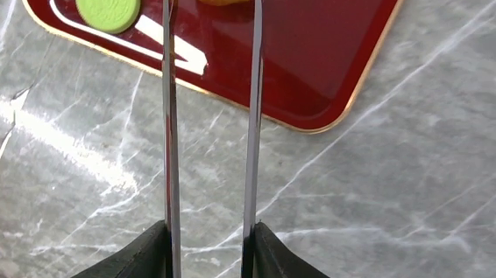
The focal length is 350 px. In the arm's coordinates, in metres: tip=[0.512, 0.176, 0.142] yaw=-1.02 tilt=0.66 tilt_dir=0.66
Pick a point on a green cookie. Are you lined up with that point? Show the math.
Green cookie: at (107, 2)
Spot straight below the gripper: (230, 175)
Gap right in the image ~ -0.085 m
Gap up in the image ~ 0.123 m
Image right, in the arm's axes = (cos(yaw), sin(yaw)) = (cos(-1.02), sin(-1.02)) = (0.523, -0.852)
Image up, in the arm's axes = (-sin(yaw), cos(yaw)) = (0.852, 0.523)
Move = gap right * image right + gap up * image up = -0.085 * (0.523, -0.852) + 0.123 * (0.852, 0.523) = (0.060, 0.137) m
New position = tip + move = (0.512, 0.176) + (0.060, 0.137) = (0.572, 0.313) m
Distance to move = sqrt(0.060**2 + 0.137**2) = 0.150 m
Lined up (within 0.02 m)? 0.150 >= 0.02, so no
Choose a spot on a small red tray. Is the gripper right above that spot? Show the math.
Small red tray: at (327, 25)
Spot straight below the gripper: (230, 175)
Gap right in the image ~ 0.067 m
Gap up in the image ~ 0.107 m
Image right, in the arm's axes = (cos(yaw), sin(yaw)) = (cos(-1.02), sin(-1.02)) = (0.523, -0.852)
Image up, in the arm's axes = (-sin(yaw), cos(yaw)) = (0.852, 0.523)
Move = gap right * image right + gap up * image up = 0.067 * (0.523, -0.852) + 0.107 * (0.852, 0.523) = (0.126, -0.001) m
New position = tip + move = (0.512, 0.176) + (0.126, -0.001) = (0.638, 0.175) m
Distance to move = sqrt(0.126**2 + (-0.001)**2) = 0.126 m
Lined up (within 0.02 m)? 0.126 >= 0.02, so no
